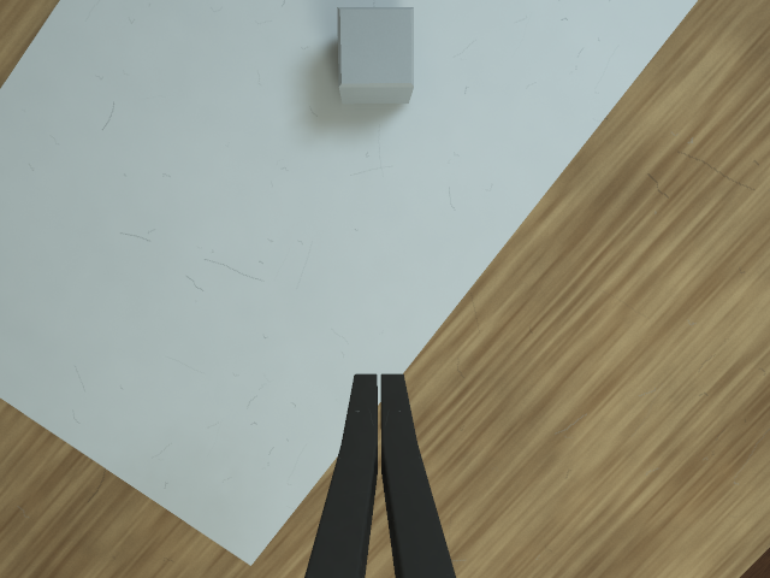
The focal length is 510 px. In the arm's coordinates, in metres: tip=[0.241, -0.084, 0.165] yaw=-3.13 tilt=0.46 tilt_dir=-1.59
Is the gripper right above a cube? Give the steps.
Cube: at (375, 54)
Where the gripper would land: (373, 308)
Error right in the picture: about 0.000 m
Error up in the picture: about 0.112 m
Picture right, in the arm's axes = (cos(yaw), sin(yaw)) = (cos(-3.13), sin(-3.13)) = (-1.000, -0.012)
Picture up, in the arm's axes = (-sin(yaw), cos(yaw)) = (0.012, -1.000)
Move = error right * picture right + error up * picture up = 0.000 * (-1.000, -0.012) + 0.112 * (0.012, -1.000) = (0.001, -0.112) m
Goal = tip + move = (0.241, -0.084) + (0.001, -0.112) = (0.242, -0.196) m
Distance to move = sqrt(0.001^2 + (-0.112)^2) = 0.112 m
Lined up (within 0.02 m)? 0.112 >= 0.02, so no
